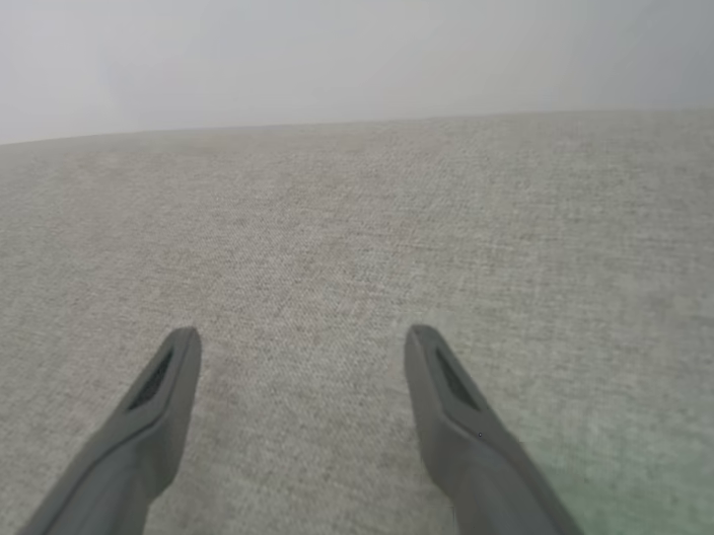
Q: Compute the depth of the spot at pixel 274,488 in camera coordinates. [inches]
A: around 3.9in
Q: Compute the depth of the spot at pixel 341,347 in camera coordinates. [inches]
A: around 4.9in
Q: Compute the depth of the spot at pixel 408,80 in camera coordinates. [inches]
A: around 16.3in
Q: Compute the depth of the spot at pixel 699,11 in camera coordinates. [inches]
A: around 13.0in
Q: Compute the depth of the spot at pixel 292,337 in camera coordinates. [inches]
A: around 5.0in
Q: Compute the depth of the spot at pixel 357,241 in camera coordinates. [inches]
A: around 6.1in
